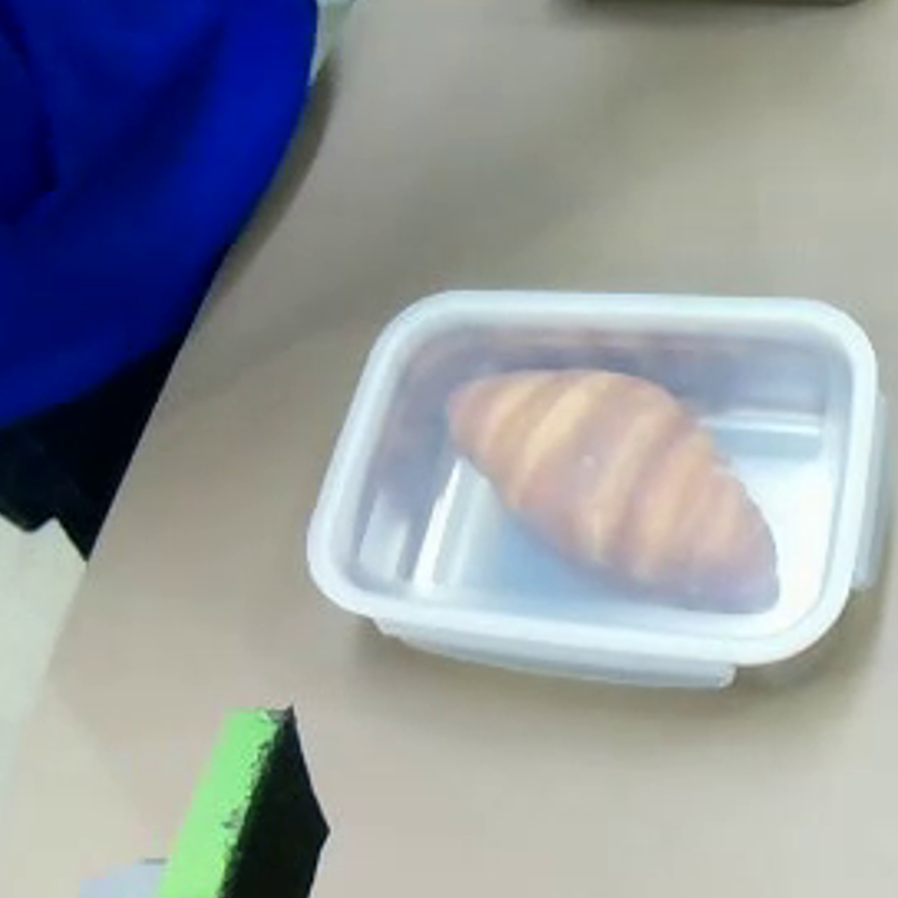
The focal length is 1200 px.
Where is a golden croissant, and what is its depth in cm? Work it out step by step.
Location: (595, 457)
Edge pixels: (560, 550), (693, 417)
Size in the image = sqrt((693 - 560)^2 + (550 - 417)^2) = 188 px
True size ≈ 6.8 cm
Distance = focal length * true size / size in the image = 1200 * 6.8 / 188 = 43.4 cm
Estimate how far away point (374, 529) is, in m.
0.433
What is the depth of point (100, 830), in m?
0.432
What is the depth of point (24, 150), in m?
0.475
